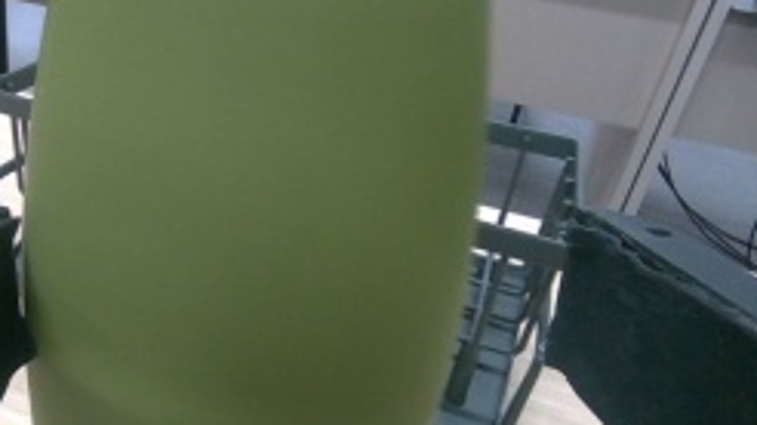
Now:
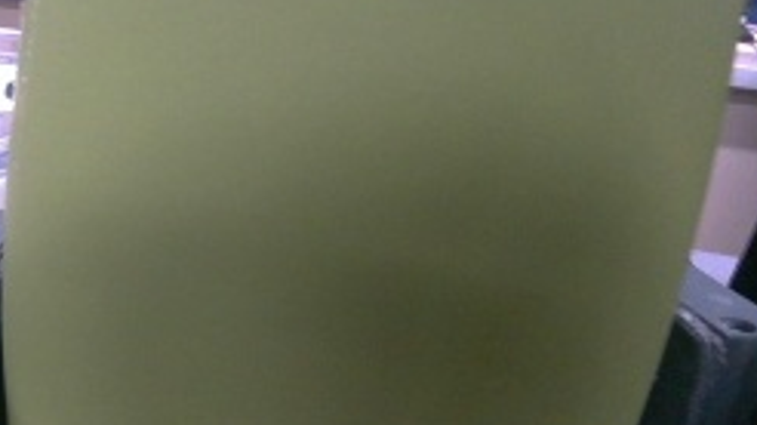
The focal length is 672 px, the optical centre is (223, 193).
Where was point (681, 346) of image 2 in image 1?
on the gripper
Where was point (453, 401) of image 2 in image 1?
out of view
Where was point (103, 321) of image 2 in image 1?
out of view
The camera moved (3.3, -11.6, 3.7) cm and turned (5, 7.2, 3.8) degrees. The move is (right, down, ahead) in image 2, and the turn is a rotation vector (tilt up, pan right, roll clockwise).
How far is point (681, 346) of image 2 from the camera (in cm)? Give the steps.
Same point in image 1: it moves with the camera, so can't triangulate
Depth ≈ 7.2 cm
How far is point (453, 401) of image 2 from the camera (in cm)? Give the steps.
Same point in image 1: out of view, so can't triangulate
Depth ≈ 5.7 cm
